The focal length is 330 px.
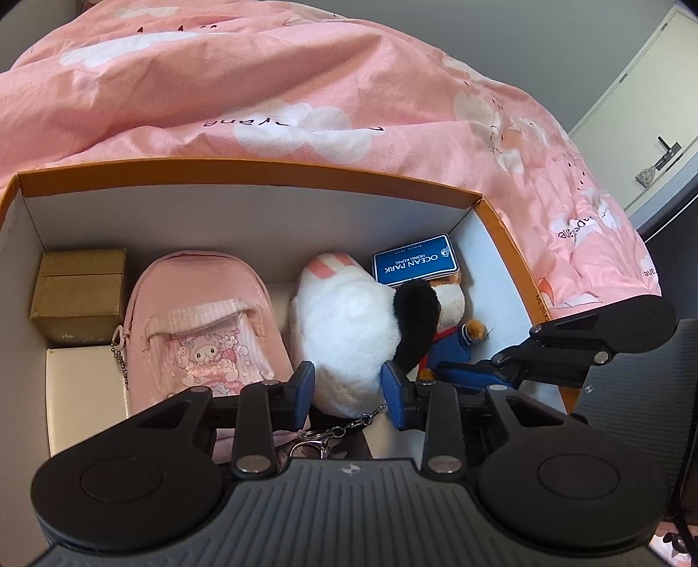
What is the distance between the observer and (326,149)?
25.6 centimetres

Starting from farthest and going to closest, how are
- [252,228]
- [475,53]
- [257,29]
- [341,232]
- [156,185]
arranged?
[475,53]
[257,29]
[341,232]
[252,228]
[156,185]

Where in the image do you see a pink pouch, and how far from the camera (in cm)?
(196,314), 14.9 cm

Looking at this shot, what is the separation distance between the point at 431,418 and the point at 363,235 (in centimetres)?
15.4

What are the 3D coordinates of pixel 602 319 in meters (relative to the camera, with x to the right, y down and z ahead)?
(0.125, 0.014, 0.126)

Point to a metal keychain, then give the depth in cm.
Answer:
[332,432], 17.6 cm

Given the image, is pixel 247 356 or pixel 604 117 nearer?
pixel 247 356

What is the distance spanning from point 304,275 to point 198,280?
0.226 ft

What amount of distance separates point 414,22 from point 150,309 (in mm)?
1900

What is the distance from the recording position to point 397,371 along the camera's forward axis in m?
0.13

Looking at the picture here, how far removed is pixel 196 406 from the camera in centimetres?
8.1

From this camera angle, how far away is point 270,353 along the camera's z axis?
0.16 metres

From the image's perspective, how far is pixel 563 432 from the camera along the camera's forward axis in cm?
6.1

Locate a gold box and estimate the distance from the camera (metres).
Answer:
[79, 292], 0.126 metres

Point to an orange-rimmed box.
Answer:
(262, 168)

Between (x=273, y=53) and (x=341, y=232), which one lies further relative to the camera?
(x=273, y=53)

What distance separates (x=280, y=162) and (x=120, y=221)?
9.1cm

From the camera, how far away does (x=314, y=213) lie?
184 millimetres

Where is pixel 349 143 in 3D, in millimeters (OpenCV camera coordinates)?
(0, -128, 263)

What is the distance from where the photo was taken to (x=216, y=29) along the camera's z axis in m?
0.32

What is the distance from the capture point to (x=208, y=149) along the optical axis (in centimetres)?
23.8
